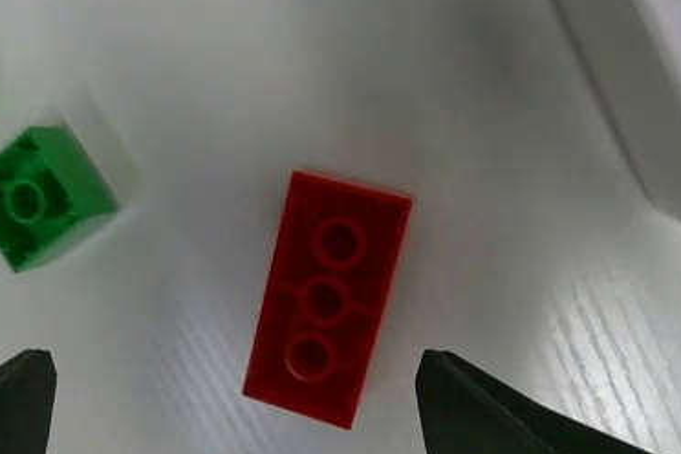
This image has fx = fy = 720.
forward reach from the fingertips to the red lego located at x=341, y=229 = 4.8 centimeters
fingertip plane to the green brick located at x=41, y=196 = 7.1 centimeters
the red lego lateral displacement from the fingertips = right 2.8 centimeters
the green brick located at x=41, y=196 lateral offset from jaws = left 5.6 centimeters
